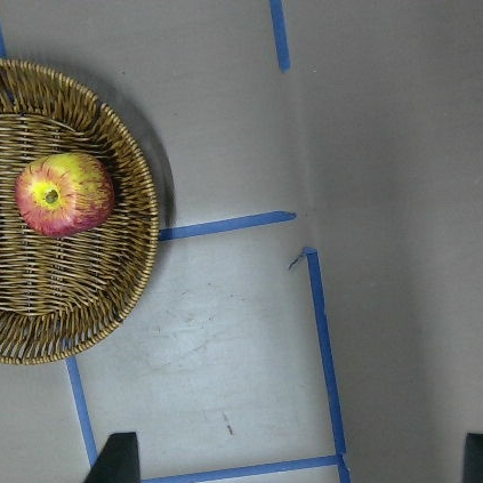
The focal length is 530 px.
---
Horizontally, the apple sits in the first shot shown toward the left.
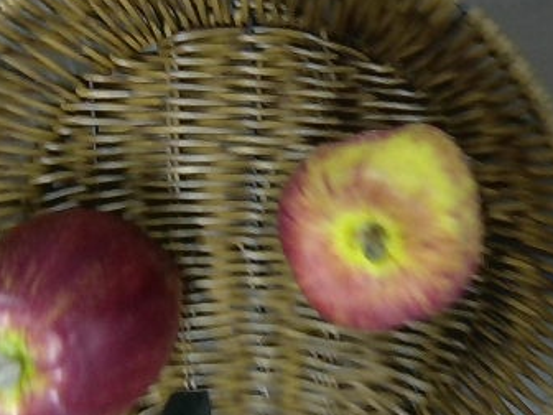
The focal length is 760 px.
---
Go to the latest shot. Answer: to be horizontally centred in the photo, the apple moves left.
